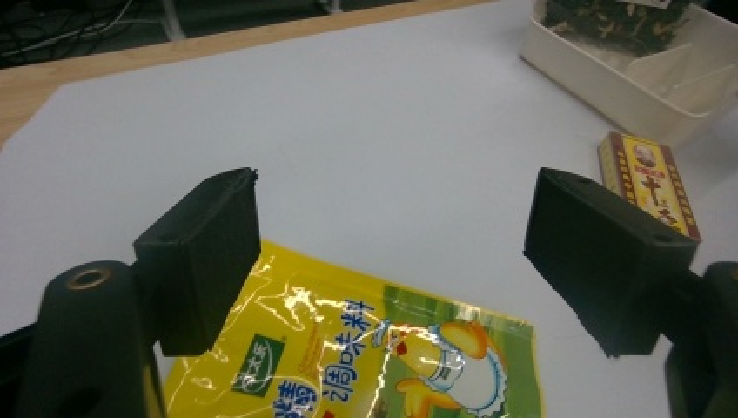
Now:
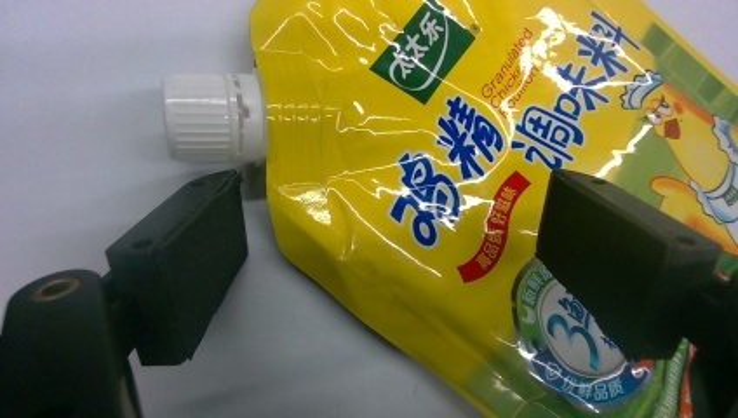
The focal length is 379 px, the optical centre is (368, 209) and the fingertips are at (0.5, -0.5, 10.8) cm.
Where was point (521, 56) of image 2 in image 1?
[316, 339]
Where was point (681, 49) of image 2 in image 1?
[405, 291]
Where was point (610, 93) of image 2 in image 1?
[365, 341]
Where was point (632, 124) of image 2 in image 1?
[380, 356]
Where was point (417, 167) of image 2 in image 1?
out of view
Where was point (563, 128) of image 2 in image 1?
[345, 372]
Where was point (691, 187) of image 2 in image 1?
[420, 378]
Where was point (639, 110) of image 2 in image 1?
[381, 345]
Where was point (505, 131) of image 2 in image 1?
[316, 388]
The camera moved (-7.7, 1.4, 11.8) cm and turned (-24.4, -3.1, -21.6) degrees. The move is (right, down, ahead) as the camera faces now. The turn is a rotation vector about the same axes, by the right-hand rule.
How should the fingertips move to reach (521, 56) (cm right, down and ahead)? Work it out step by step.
In image 1: (316, 339)
Lens distortion: small
With the camera's turn undone = (316, 339) rotated by (24.4, 3.1, 21.6) degrees = (326, 153)
Disparity in x = 326 - 521 = -195 px
Pixels from centre = 326 - 368 = -42 px
Depth = (focal length * move right - pixels from centre * move ahead) / disparity = (379 * (-7.7) - (-42) * 11.8) / (-195) = (-2918.3 - (-495.6)) / (-195) = -2422.7 / (-195) = 12.4 cm
Right of the camera = (x - centre x) * depth / focal length = (521 - 368) * 12.4 / 379 = 5.0 cm
Down from the camera = (y - centre y) * depth / focal length = (56 - 209) * 12.4 / 379 = -5.0 cm
Offset = (right, down, depth) - fingertips = (5.0, -5.0, 12.4) - (0.5, -0.5, 10.8) = (4.5, -4.5, 1.6) cm
Between the fingers? no
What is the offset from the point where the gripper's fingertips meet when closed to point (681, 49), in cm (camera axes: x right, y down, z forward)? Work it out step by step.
In image 1: (405, 291)
Lens distortion: small
With the camera's turn undone = (405, 291) rotated by (24.4, 3.1, 21.6) degrees = (423, 143)
Disparity in x = 423 - 681 = -258 px
Pixels from centre = 423 - 368 = 55 px
Depth = (focal length * move right - pixels from centre * move ahead) / disparity = (379 * (-7.7) - 55 * 11.8) / (-258) = (-2918.3 - 649) / (-258) = -3567.3 / (-258) = 13.8 cm
Right of the camera = (x - centre x) * depth / focal length = (681 - 368) * 13.8 / 379 = 11.4 cm
Down from the camera = (y - centre y) * depth / focal length = (49 - 209) * 13.8 / 379 = -5.8 cm
Offset = (right, down, depth) - fingertips = (11.4, -5.8, 13.8) - (0.5, -0.5, 10.8) = (10.9, -5.3, 3.0) cm
Between the fingers? no
